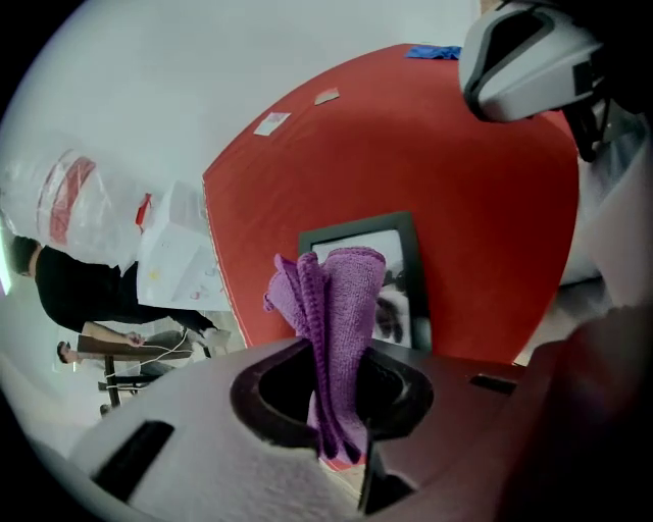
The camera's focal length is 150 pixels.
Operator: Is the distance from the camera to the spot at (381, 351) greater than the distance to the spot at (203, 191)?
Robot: Nope.
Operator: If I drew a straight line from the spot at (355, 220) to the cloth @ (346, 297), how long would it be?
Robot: ~0.086 m.
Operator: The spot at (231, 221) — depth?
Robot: ~0.247 m.
